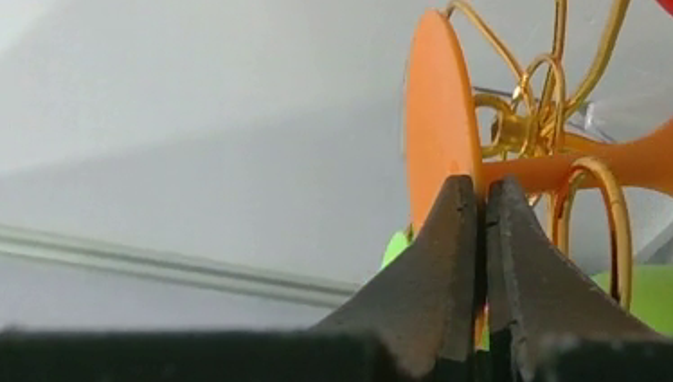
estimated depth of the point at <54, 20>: 69.9 cm
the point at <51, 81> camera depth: 78.2 cm
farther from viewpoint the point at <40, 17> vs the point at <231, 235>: the point at <231, 235>
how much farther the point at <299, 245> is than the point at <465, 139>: 86.5 cm
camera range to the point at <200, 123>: 80.3 cm
